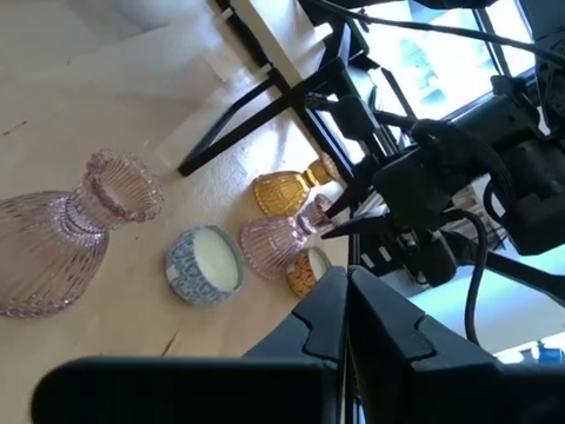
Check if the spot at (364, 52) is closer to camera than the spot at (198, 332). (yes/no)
no
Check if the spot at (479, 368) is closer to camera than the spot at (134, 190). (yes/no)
yes
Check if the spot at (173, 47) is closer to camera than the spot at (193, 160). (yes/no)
no
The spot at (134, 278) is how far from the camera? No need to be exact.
0.27 m
